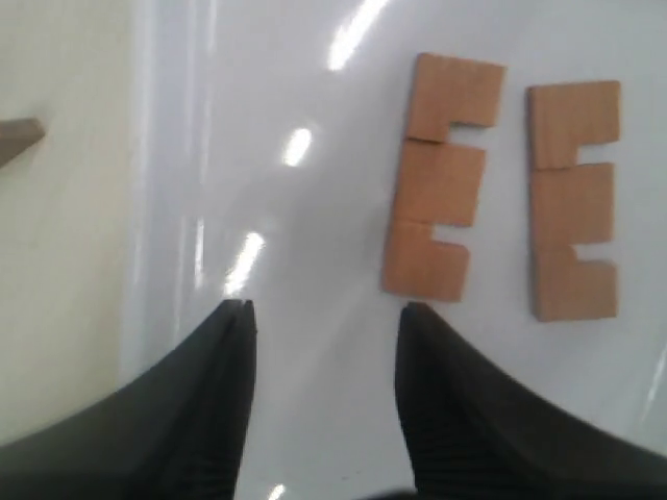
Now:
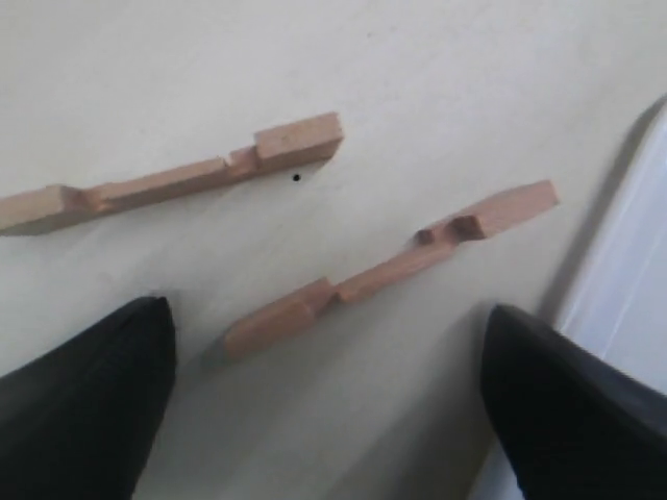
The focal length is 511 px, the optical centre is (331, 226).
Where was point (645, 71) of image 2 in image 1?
out of view
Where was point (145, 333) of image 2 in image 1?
on the gripper
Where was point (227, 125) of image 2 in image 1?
out of view
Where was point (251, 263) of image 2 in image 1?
out of view
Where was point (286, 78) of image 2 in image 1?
out of view
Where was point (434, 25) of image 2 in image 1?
out of view
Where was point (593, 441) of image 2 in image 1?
on the gripper
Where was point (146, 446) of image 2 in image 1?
on the gripper
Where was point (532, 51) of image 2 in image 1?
out of view
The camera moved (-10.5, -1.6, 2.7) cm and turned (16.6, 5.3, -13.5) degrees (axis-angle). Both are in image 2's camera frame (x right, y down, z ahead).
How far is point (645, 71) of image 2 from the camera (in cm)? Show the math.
In image 1: out of view, so can't triangulate
Depth by eye ≈ 13.3 cm
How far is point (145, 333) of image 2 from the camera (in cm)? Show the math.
In image 1: it moves with the camera, so can't triangulate
Depth by eye ≈ 10.5 cm
